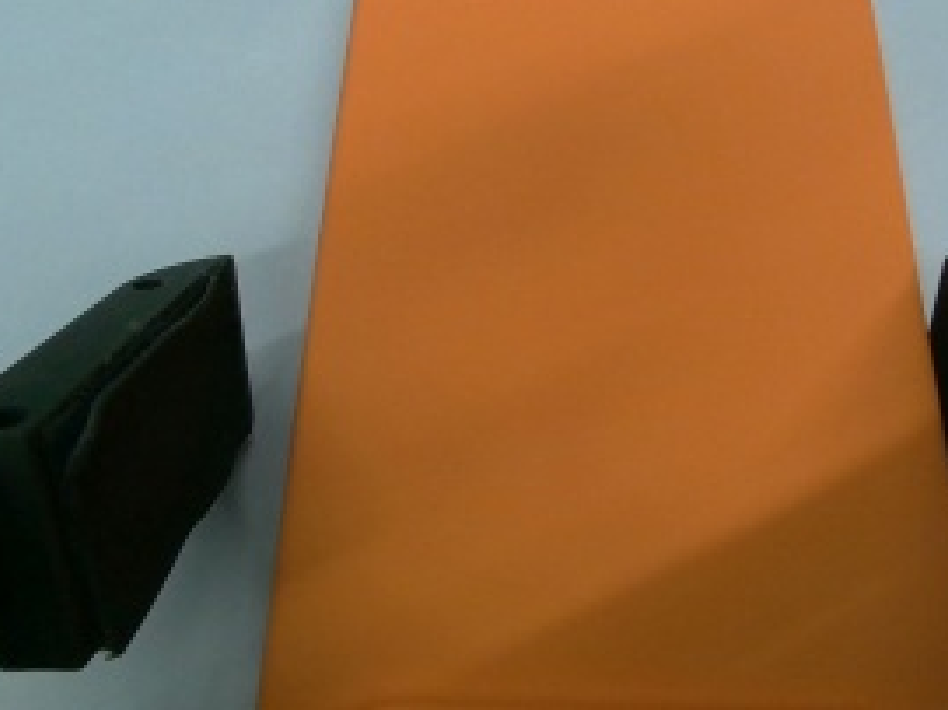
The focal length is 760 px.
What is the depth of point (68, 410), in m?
0.06
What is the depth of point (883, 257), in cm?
8.8
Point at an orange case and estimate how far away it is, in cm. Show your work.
Pixel: (606, 327)
Edge pixels: (313, 311), (918, 311)
Span in the image = 918 − 313 = 605 px
True span ≈ 6.8 cm
Distance from the camera = focal length × true span ÷ span in the image = 760 × 6.8 ÷ 605 = 8.5 cm
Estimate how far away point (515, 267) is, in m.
0.09
